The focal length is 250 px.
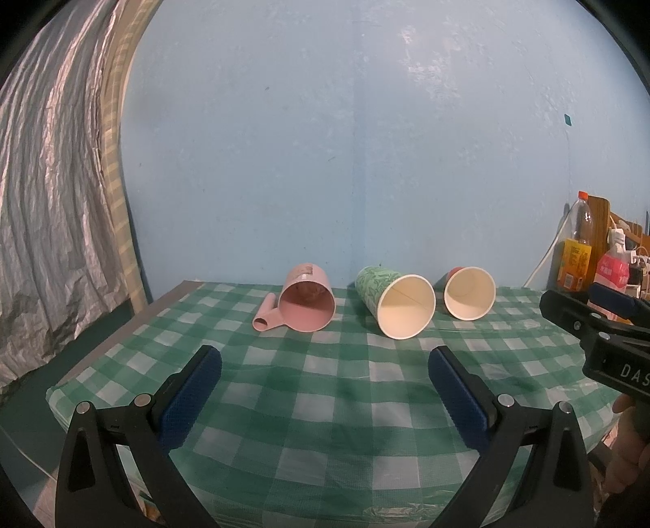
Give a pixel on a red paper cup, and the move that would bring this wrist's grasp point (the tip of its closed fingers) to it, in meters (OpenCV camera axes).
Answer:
(467, 293), offset (0.253, -0.001, 0.255)

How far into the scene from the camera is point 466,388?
0.068 meters

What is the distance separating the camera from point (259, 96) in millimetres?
361

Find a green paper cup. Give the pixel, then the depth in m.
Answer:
[396,301], 0.367 m

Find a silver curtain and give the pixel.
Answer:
(49, 203)

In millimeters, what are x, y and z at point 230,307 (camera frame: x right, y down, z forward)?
(-147, 52, 372)

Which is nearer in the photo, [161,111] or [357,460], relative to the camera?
[357,460]

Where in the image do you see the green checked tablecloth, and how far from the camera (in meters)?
(325, 390), 0.217 meters

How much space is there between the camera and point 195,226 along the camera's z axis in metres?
0.447

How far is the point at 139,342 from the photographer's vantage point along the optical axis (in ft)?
0.839

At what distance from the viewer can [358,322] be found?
0.343 meters

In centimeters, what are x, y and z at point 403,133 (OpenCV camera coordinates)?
(14.0, -24.8, 37.3)

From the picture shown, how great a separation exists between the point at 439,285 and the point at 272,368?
36.7 cm

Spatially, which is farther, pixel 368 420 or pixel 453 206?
pixel 453 206

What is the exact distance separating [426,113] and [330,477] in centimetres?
51.9

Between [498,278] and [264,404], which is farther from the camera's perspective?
[498,278]

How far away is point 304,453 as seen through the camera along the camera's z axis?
15.1cm

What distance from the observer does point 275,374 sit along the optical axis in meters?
0.235

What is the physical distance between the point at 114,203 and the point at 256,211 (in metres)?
0.316

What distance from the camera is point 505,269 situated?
0.442m

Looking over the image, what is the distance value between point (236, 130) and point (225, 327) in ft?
1.128

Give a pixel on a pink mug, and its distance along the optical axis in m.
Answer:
(307, 299), 0.381 m
